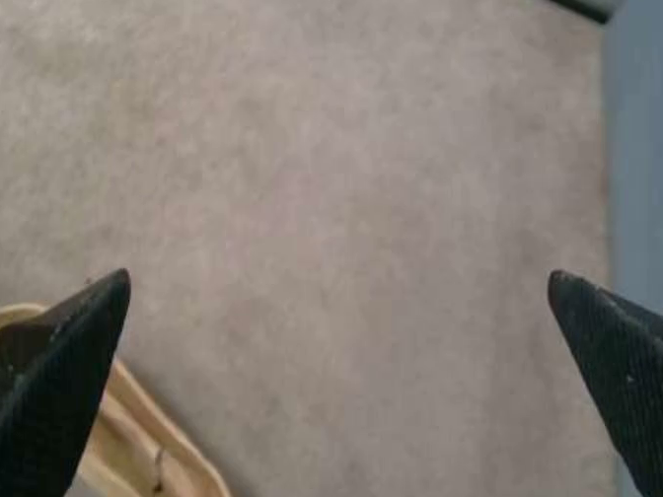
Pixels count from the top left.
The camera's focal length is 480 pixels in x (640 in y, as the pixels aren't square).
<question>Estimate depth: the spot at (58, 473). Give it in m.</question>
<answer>That's 0.083 meters.</answer>
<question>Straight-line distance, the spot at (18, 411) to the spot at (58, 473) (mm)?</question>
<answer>Approximately 17 millimeters.</answer>
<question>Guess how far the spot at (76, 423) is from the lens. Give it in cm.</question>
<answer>It's roughly 8.9 centimeters from the lens.</answer>
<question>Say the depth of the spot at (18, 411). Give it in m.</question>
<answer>Its depth is about 0.071 meters.</answer>
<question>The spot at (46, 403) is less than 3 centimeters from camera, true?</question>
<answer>no</answer>
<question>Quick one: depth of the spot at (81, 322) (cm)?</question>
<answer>Maybe 9.1 centimeters.</answer>
